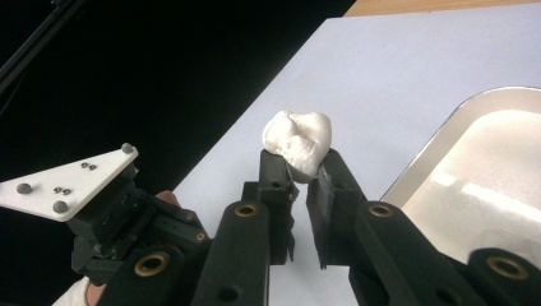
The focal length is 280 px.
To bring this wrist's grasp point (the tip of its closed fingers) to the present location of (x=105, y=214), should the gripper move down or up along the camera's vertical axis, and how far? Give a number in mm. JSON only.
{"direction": "down", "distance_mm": 35}

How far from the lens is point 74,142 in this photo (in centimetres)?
91.9

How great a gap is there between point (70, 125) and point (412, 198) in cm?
103.1

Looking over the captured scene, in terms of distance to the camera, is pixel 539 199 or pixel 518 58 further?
pixel 518 58

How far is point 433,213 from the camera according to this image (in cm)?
19.9

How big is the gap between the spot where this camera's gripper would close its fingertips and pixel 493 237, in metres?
0.148

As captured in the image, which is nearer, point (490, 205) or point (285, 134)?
point (285, 134)

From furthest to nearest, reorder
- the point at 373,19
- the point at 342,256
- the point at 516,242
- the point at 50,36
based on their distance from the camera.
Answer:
1. the point at 50,36
2. the point at 373,19
3. the point at 516,242
4. the point at 342,256

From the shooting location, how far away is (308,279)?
0.763 feet

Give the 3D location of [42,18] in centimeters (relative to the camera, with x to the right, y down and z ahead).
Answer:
(-65.8, -38.9, 79.8)

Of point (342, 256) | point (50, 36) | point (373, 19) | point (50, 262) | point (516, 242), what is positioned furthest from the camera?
point (50, 262)

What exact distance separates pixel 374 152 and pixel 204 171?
28.4 cm

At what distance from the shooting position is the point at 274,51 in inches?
38.81

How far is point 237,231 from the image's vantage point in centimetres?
6.3

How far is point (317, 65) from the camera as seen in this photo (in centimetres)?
42.5

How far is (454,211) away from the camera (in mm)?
191

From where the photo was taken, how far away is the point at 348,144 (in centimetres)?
29.1

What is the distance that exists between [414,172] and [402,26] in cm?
22.9

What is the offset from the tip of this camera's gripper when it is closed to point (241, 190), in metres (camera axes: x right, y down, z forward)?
(-0.046, 0.043, 0.250)

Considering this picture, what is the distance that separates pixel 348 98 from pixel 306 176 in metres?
0.264

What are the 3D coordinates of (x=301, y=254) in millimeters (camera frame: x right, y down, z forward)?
(29, 92, 251)

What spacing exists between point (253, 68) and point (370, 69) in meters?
0.705

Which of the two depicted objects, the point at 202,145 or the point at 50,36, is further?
the point at 202,145

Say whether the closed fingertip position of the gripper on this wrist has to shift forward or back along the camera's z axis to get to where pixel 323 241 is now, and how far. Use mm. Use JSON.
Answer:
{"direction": "back", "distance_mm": 28}

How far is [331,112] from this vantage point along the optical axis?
1.116 ft

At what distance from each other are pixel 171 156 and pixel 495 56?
98.1 cm

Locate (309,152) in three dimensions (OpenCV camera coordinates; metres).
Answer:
(0.013, 0.000, 0.092)
